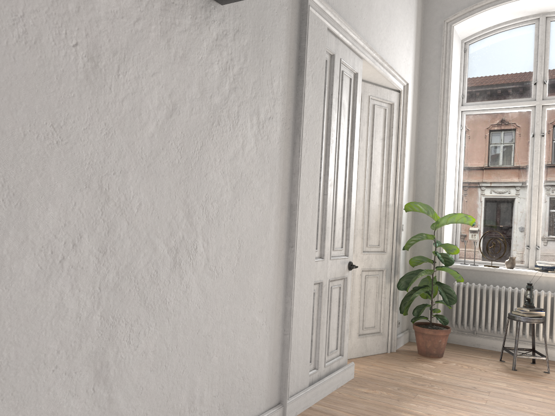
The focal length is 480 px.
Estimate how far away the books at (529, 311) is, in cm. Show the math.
Endpoints: (514, 309), (544, 311)
Physical span ≈ 30.3 cm
Span in pixels = √((544 − 514)² + (311 − 309)²) = 30 px
Depth = focal length × physical span ÷ span in pixels = 480 × 30.3 ÷ 30 = 484.8 cm
